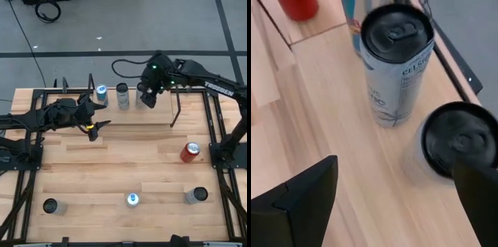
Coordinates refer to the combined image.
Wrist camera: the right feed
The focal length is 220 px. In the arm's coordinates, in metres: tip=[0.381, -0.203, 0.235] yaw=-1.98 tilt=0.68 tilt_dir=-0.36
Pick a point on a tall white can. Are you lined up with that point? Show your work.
Tall white can: pixel (396, 62)
Where the gripper would land if lowered straight down: (392, 185)
Error right in the image ≈ 0.001 m
Error up in the image ≈ 0.073 m
Image right, in the arm's axes = (cos(yaw), sin(yaw)) = (cos(-1.98), sin(-1.98)) = (-0.398, -0.917)
Image up, in the arm's axes = (-sin(yaw), cos(yaw)) = (0.917, -0.398)
Move = error right × image right + error up × image up = 0.001 × (-0.398, -0.917) + 0.073 × (0.917, -0.398) = (0.067, -0.030) m
New position = tip + move = (0.381, -0.203) + (0.067, -0.030) = (0.448, -0.233) m
Length of the move = √(0.067² + (-0.030)²) = 0.073 m
Lined up (within 0.02 m)? 0.073 ≥ 0.02, so no
